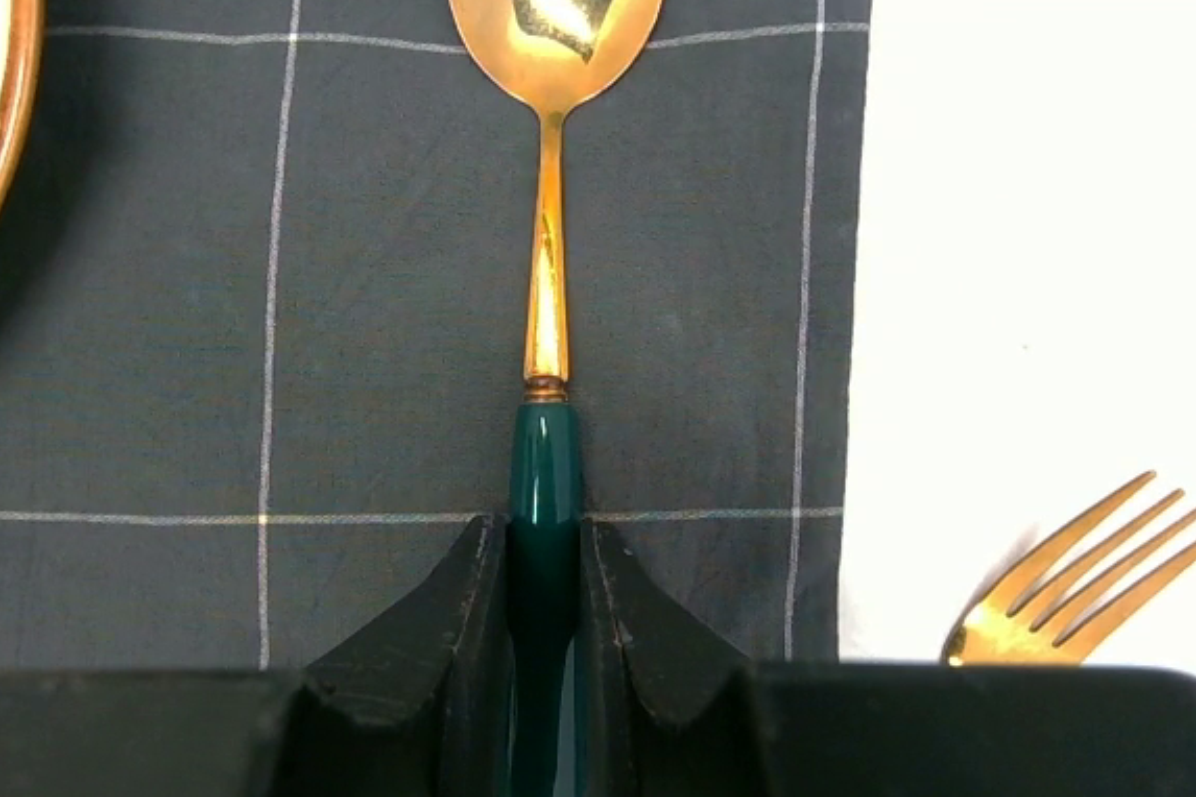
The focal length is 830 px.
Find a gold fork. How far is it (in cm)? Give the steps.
Pixel: (1019, 622)
Endpoints: (1039, 543), (1115, 629)
Size in the image = √((1115 − 1039)² + (629 − 543)²) = 115 px
Actual size ≈ 2.3 cm
Distance = focal length × actual size / size in the image = 830 × 2.3 / 115 = 16.6 cm
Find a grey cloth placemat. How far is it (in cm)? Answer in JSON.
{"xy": [86, 449], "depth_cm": 14.4}
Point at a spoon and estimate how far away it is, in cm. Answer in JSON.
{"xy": [556, 1], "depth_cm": 14.5}
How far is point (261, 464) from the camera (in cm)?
14.6
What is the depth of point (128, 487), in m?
0.145
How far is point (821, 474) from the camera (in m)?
0.154
